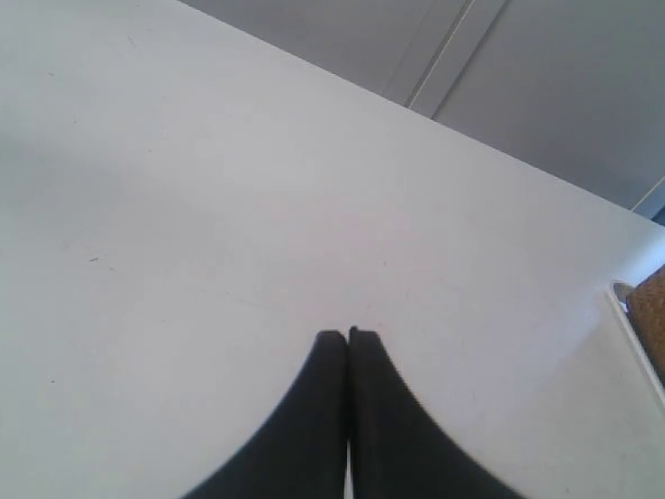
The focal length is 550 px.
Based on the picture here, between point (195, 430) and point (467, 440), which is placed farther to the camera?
point (467, 440)

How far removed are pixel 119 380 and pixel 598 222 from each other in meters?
0.67

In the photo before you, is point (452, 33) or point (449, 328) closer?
point (449, 328)

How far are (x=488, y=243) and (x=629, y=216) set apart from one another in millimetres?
399

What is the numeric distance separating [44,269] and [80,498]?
0.402 feet

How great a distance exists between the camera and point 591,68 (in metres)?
0.99

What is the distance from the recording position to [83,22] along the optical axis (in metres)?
0.52

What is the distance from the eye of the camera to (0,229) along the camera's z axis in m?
0.30

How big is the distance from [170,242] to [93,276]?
0.187 ft

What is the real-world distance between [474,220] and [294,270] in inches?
10.30

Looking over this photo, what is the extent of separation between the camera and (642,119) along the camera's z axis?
41.19 inches

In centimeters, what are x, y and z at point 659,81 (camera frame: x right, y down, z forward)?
(60.0, -30.9, 100.0)

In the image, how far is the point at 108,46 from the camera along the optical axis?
1.661ft

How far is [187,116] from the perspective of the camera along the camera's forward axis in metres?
0.47

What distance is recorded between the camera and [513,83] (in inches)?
40.11

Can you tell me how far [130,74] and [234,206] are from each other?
0.589 feet

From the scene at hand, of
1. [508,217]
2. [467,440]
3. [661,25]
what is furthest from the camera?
[661,25]

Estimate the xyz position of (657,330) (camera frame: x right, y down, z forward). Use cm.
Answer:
(28.4, 7.0, 48.6)

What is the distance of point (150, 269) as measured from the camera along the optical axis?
1.061 feet

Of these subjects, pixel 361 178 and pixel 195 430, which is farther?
pixel 361 178

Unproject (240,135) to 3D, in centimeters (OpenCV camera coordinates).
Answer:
(-8.2, -10.1, 48.8)

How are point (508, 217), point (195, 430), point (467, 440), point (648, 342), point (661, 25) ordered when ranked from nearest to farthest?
point (195, 430) → point (467, 440) → point (648, 342) → point (508, 217) → point (661, 25)

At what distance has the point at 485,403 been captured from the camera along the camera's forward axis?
1.200 feet
